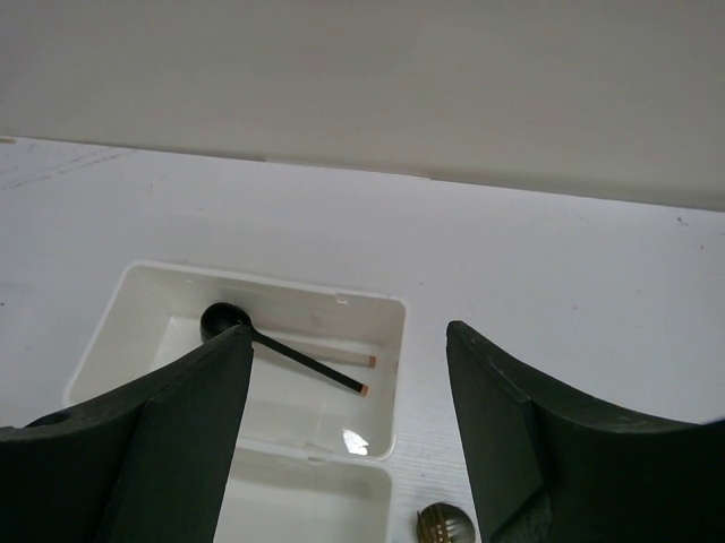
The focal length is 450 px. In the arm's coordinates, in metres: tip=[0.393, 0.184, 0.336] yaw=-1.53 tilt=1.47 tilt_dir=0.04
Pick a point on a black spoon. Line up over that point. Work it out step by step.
Black spoon: at (222, 316)
Spot straight below the gripper: (356, 467)
Offset right in the picture ≈ -0.132 m
Offset up in the picture ≈ 0.145 m
Picture right, in the arm's axes = (cos(yaw), sin(yaw)) = (cos(-1.53), sin(-1.53)) = (0.041, -0.999)
Picture up, in the arm's axes = (-sin(yaw), cos(yaw)) = (0.999, 0.041)
Move = offset right * picture right + offset up * picture up = -0.132 * (0.041, -0.999) + 0.145 * (0.999, 0.041) = (0.139, 0.138) m
Target = tip + move = (0.393, 0.184) + (0.139, 0.138) = (0.532, 0.322) m
Distance to move = sqrt(0.139^2 + 0.138^2) = 0.196 m
Lined up before moving (within 0.02 m)? 0.196 >= 0.02, so no
